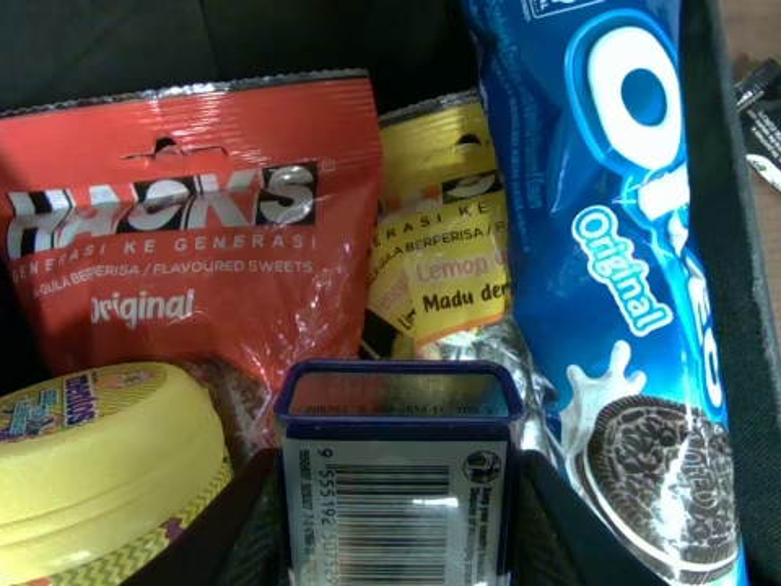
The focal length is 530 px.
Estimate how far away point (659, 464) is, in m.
0.12
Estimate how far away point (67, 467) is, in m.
0.09
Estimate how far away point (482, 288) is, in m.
0.13
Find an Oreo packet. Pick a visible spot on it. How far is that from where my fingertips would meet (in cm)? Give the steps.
Where the fingertips would meet: pixel (389, 480), depth ≈ 9.5 cm
Oreo packet: pixel (580, 62), depth ≈ 10.5 cm
Forward = object depth - fingertip depth = 10.5 - 9.5 = 1.0 cm
Right of the fingertips ≈ 3.8 cm
Down from the fingertips ≈ -8.0 cm
Straight-line distance = √(forward² + right² + down²) = √(1.0² + 3.8² + (-8.0)²) = 8.9 cm
